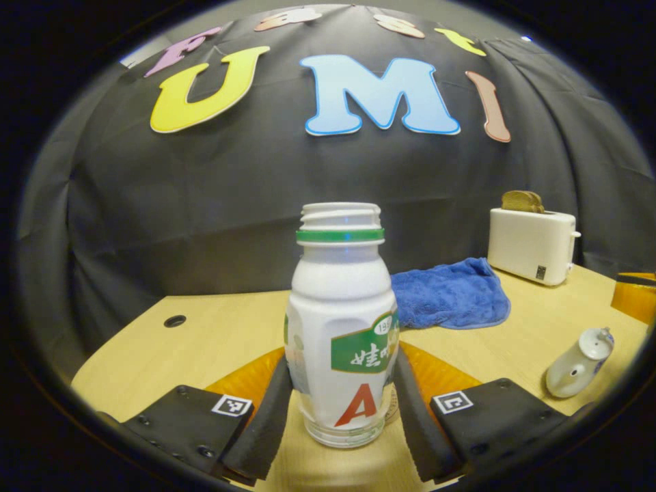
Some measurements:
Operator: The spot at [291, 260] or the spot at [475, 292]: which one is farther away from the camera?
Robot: the spot at [291, 260]
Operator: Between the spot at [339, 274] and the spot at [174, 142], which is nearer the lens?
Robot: the spot at [339, 274]
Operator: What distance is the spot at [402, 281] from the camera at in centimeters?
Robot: 39.9 cm
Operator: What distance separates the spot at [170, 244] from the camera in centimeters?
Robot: 42.7 cm
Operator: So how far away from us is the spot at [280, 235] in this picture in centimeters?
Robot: 45.1 cm
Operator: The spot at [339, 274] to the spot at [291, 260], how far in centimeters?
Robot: 39.5 cm
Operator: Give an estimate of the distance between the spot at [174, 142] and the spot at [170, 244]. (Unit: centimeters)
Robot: 28.1 cm
